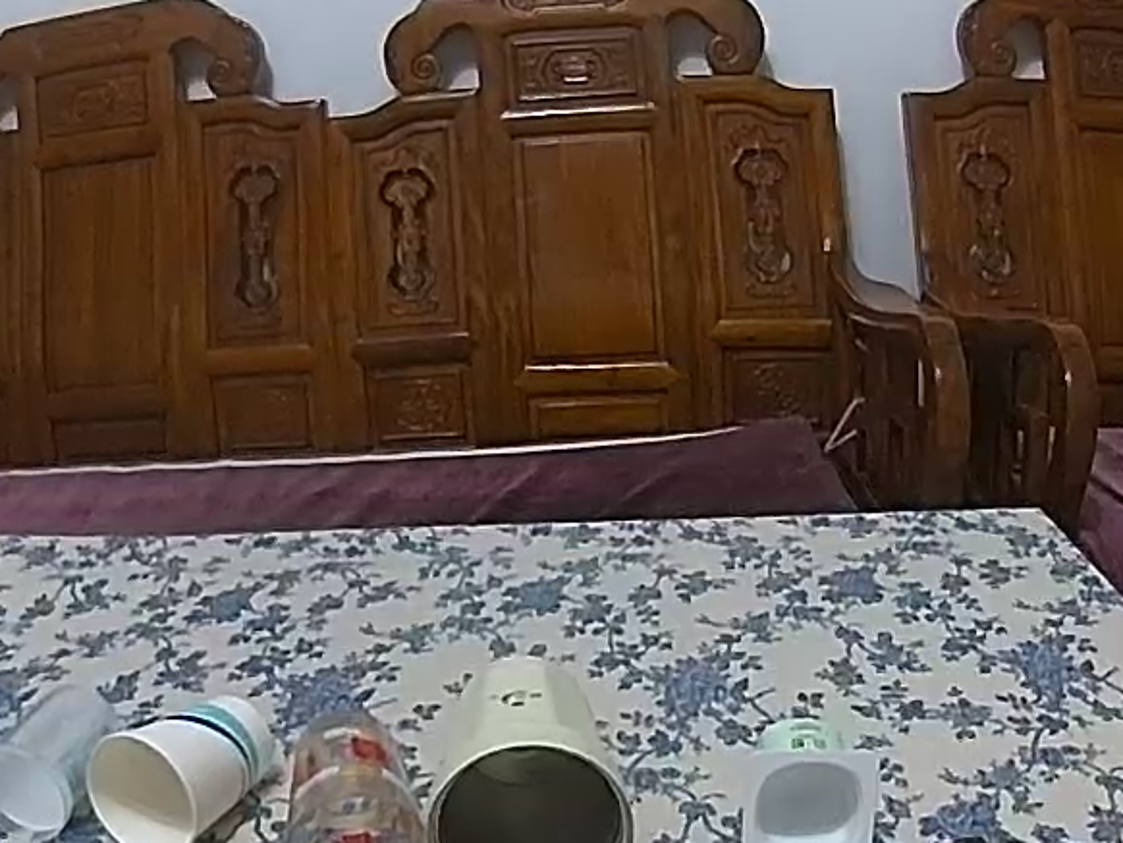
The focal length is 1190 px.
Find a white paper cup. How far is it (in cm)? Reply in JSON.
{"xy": [170, 778], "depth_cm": 57.1}
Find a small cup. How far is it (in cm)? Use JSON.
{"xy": [31, 770], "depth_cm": 60.7}
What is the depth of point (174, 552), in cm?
100.3
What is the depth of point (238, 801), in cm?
61.0
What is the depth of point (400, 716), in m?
0.714
